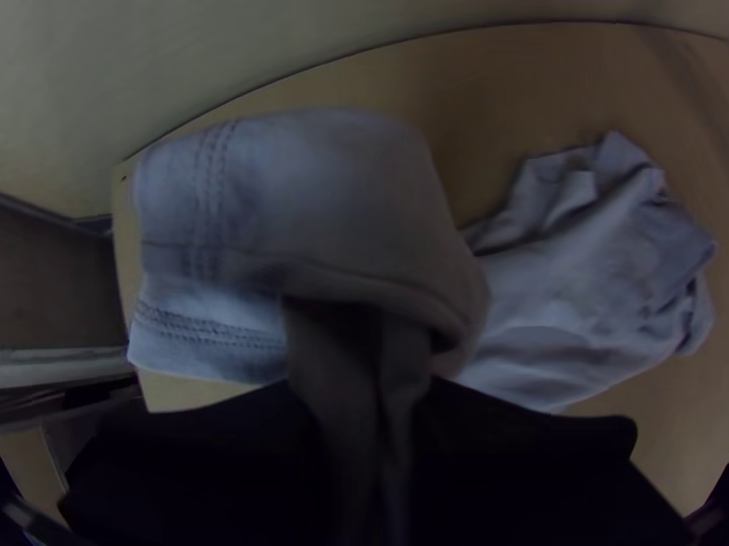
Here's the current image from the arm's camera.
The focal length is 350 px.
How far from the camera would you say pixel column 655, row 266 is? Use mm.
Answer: 261 millimetres
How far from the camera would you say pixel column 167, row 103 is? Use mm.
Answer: 329 millimetres
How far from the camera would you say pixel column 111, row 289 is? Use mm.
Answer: 537 millimetres
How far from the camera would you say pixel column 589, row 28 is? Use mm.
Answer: 327 millimetres
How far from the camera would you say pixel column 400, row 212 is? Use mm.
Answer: 93 millimetres
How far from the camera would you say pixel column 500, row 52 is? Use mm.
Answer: 327 millimetres
